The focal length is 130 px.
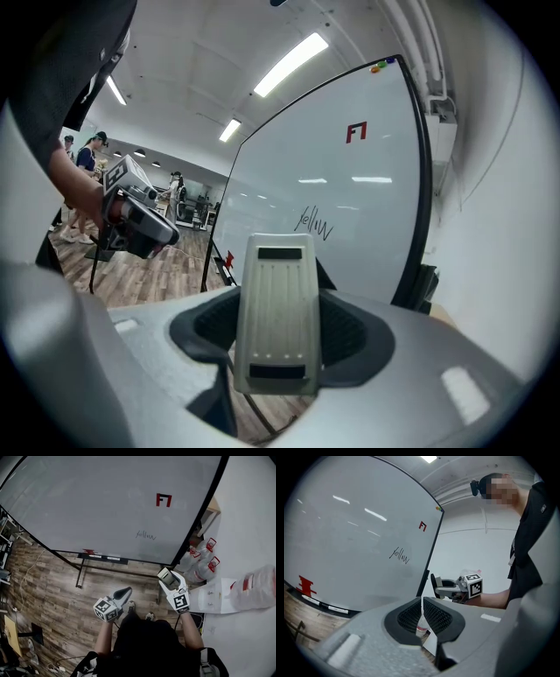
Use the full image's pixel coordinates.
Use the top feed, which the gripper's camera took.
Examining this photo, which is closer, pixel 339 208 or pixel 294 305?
pixel 294 305

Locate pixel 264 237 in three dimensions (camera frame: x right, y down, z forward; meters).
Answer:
(-0.012, 0.011, 0.100)

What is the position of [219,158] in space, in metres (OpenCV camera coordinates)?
(-2.079, -2.169, 4.027)

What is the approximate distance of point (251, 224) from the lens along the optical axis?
55.2cm

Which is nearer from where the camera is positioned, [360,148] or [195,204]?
[360,148]

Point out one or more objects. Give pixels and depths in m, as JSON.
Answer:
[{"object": "scribble", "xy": [314, 223], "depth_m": 0.300}, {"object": "grey eraser", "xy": [279, 310], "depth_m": 0.072}]

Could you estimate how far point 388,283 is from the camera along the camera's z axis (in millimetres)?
157

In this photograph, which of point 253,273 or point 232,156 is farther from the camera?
point 232,156

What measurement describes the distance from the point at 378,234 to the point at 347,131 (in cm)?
26.6

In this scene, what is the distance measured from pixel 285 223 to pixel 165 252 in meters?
3.124

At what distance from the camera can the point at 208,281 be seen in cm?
194.7

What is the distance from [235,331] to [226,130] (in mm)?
4180

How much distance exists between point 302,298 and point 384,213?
205 millimetres

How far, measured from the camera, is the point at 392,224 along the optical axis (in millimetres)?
174

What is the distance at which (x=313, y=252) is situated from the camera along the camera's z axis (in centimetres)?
9.5

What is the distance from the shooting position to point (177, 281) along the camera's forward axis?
1.573m

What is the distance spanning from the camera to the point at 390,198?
18.3 centimetres

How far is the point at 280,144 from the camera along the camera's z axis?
1.766 feet
